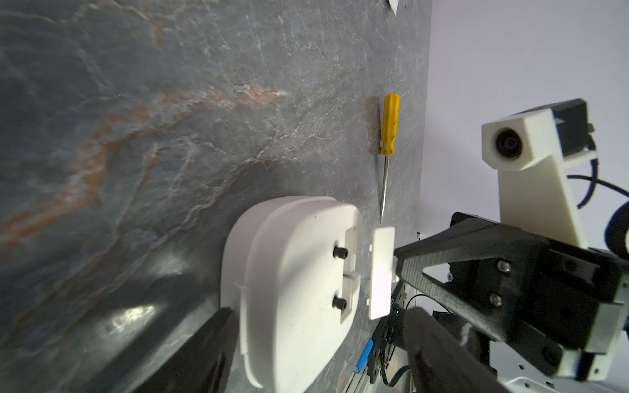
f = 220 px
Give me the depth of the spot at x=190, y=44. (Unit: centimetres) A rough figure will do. About 9 cm.
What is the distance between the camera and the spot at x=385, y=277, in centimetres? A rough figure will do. About 13 cm.
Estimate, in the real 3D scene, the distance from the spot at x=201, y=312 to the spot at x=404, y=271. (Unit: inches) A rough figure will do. About 4 in.
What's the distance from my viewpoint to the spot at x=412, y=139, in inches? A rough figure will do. About 17 in.
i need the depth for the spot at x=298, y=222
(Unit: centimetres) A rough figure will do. About 10 cm.
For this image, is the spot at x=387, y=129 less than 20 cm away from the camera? No.
